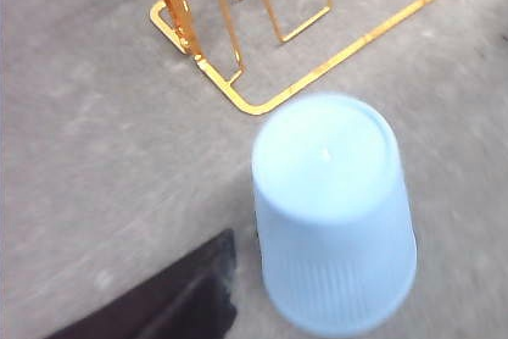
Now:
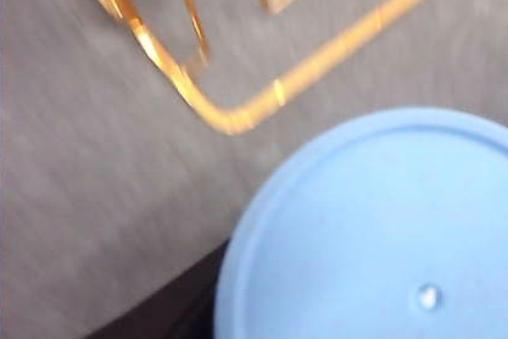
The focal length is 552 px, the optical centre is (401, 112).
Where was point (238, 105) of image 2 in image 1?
[261, 100]
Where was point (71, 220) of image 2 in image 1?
[154, 169]
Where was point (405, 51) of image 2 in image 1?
[374, 65]
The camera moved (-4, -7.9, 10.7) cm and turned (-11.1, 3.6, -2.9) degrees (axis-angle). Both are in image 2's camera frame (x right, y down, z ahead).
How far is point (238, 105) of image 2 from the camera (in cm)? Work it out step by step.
Same point in image 1: (261, 100)
Lens distortion: small
Corrected for the turn = (261, 100) rotated by (11.1, -3.6, 2.9) degrees = (223, -18)
Shift in y = -18 − 105 = -123 px
Pixels from centre = -18 − 112 = -130 px
Depth = (focal length × move down − pixels from centre × move ahead) ÷ shift = (552 × (-7.9) − (-130) × 10.7) ÷ (-123) = (-4360.8 − (-1391)) ÷ (-123) = -2969.8 ÷ (-123) = 24.1 cm
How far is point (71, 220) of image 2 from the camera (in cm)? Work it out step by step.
Same point in image 1: (154, 169)
Lens distortion: small
Corrected for the turn = (154, 169) rotated by (11.1, -3.6, 2.9) degrees = (111, 48)
Shift in y = 48 − 220 = -172 px
Pixels from centre = 48 − 112 = -64 px
Depth = (focal length × move down − pixels from centre × move ahead) ÷ shift = (552 × (-7.9) − (-64) × 10.7) ÷ (-172) = (-4360.8 − (-684.8)) ÷ (-172) = -3676 ÷ (-172) = 21.4 cm
